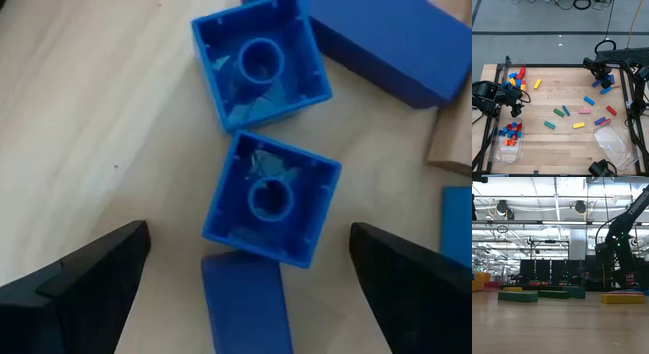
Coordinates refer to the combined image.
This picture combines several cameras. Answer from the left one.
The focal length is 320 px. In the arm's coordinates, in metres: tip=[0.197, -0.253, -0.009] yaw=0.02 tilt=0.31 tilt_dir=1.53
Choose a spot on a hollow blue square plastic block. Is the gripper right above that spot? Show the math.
Hollow blue square plastic block: at (270, 200)
Where the gripper would land: (248, 233)
Gap right in the image ≈ 0.005 m
Gap up in the image ≈ 0.013 m
Image right, in the arm's axes = (cos(yaw), sin(yaw)) = (cos(0.02), sin(0.02)) = (1.000, 0.020)
Image up, in the arm's axes = (-sin(yaw), cos(yaw)) = (-0.020, 1.000)
Move = gap right · image right + gap up · image up = 0.005 · (1.000, 0.020) + 0.013 · (-0.020, 1.000) = (0.005, 0.013) m
Goal = tip + move = (0.197, -0.253) + (0.005, 0.013) = (0.202, -0.240) m
Distance to move = √(0.005² + 0.013²) = 0.014 m
Lined up (within 0.02 m)? 0.014 < 0.02, so yes
